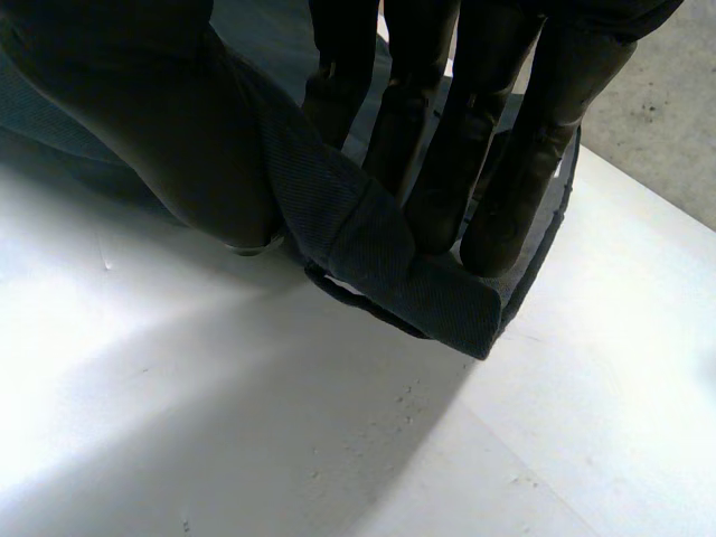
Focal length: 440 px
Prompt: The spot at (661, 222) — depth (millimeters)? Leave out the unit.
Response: 468

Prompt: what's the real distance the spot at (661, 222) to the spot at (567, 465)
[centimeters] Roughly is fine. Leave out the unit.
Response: 41

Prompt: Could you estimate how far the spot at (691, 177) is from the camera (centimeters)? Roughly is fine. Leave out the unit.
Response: 54

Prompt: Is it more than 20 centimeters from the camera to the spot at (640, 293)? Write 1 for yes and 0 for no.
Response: 1

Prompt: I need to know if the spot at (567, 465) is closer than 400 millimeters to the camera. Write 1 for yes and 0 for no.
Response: 1

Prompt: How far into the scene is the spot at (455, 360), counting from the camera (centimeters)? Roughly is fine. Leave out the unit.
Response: 18

